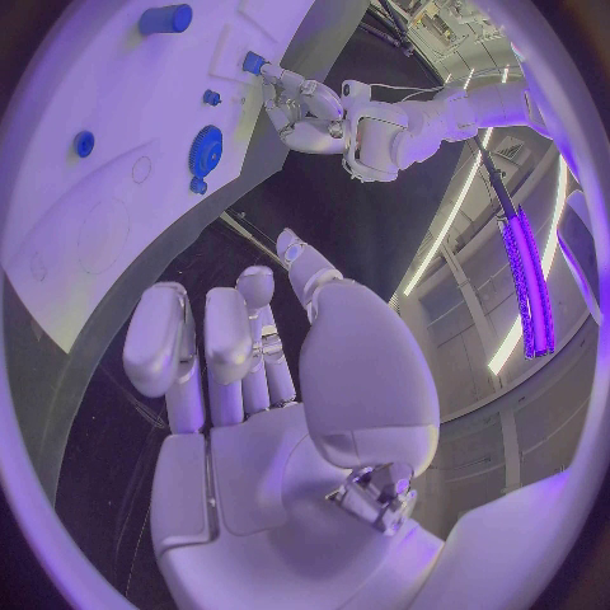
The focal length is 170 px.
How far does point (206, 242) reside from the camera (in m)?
0.72

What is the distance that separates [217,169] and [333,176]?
2.811 feet

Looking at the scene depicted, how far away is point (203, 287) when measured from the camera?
707 mm

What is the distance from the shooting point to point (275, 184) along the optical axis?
36.60 inches

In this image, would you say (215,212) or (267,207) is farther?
(267,207)

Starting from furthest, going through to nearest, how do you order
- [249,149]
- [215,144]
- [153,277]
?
[249,149], [153,277], [215,144]

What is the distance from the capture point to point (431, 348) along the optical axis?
6.678ft

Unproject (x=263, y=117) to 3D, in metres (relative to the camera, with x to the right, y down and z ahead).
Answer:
(-0.072, -0.309, 0.267)

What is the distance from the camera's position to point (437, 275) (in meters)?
2.07

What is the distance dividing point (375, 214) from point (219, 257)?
0.96 meters

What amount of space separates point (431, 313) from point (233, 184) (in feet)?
9.52

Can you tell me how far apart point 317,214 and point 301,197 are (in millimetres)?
128

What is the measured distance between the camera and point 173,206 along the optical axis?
18.1cm

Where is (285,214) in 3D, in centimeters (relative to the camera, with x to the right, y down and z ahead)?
(-8.5, -45.6, 101.7)

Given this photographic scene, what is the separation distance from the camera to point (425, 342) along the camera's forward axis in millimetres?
1999

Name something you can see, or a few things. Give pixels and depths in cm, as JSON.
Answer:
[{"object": "blue gear", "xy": [206, 149], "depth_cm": 16.4}]

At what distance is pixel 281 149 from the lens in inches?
19.86

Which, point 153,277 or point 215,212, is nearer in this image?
point 153,277
